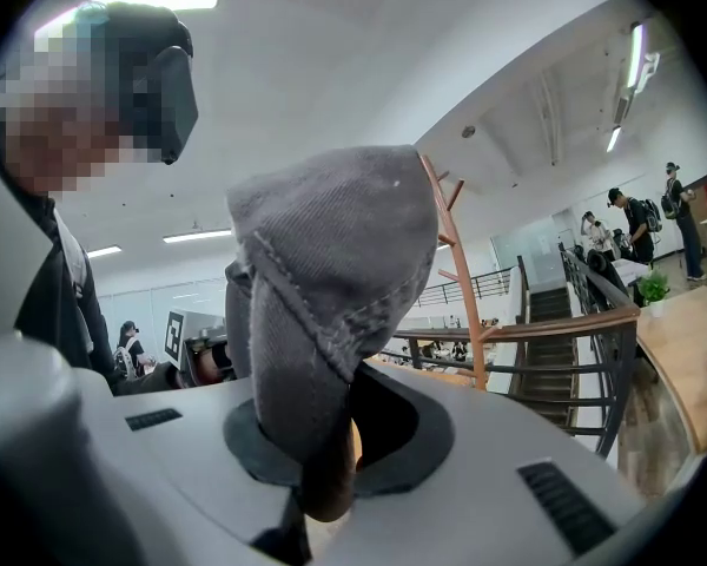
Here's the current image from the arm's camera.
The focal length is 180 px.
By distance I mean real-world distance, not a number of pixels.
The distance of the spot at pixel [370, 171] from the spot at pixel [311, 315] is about 0.06 m.
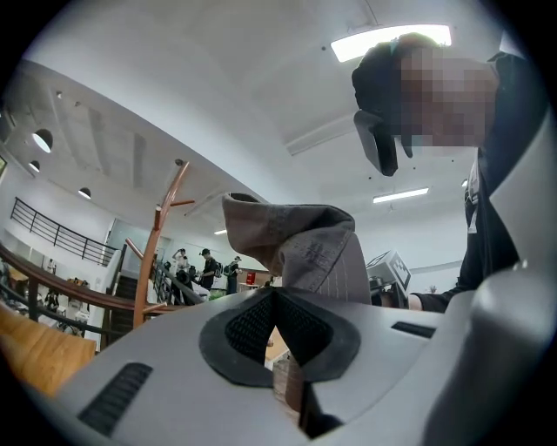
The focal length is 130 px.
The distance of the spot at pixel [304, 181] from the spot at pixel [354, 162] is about 0.96 m.
